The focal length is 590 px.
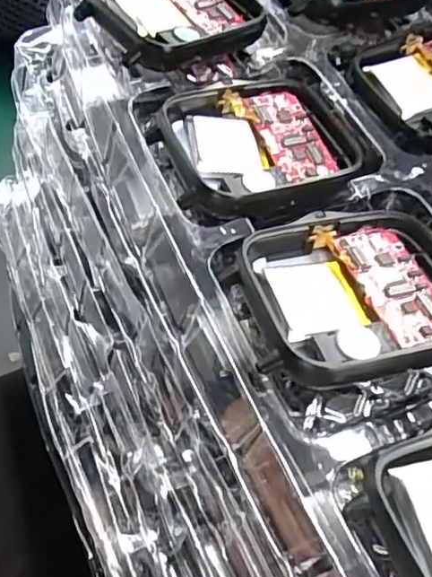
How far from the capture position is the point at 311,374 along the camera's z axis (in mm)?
110

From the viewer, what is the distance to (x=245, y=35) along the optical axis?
168 mm

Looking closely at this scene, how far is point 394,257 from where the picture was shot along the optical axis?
130mm

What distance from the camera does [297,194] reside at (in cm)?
13.8

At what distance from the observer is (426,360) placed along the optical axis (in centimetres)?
11.4

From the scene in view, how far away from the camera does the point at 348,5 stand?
0.174 meters

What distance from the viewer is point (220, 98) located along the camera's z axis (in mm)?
154

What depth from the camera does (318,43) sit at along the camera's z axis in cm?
17.6

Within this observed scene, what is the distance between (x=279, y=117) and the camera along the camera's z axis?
154mm
